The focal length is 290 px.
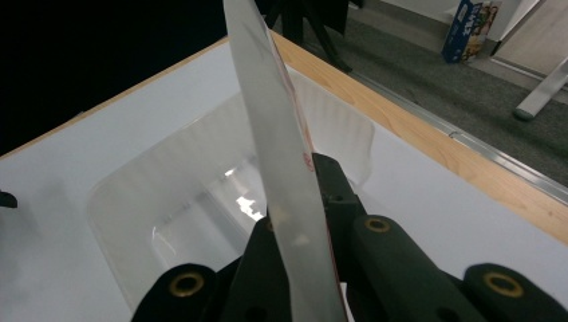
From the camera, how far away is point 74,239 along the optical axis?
1.046ft

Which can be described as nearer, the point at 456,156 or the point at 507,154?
the point at 456,156

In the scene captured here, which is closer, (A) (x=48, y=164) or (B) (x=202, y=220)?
(B) (x=202, y=220)

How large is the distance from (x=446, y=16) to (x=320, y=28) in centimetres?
61.2

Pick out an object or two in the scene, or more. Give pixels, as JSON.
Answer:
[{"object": "packet", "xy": [279, 141]}, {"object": "clear bin", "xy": [194, 215]}]

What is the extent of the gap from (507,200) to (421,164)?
10.0 centimetres

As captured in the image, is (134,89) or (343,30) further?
(343,30)

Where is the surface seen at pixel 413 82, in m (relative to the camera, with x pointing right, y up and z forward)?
(0.592, 0.359, 1.313)

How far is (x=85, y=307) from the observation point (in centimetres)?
27.7

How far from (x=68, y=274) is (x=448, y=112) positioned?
1.321 meters

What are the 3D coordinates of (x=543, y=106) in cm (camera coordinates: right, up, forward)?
(102.4, 21.6, 113.4)

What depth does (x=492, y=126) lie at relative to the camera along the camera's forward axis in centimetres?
114.1

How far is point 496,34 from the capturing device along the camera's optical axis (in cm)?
127.6

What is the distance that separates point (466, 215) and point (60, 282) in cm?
42.0

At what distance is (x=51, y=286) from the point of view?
0.292 metres

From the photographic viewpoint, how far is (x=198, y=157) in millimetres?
304

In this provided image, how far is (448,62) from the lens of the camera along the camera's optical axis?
4.483 feet

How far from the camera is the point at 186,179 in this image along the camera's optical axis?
310mm
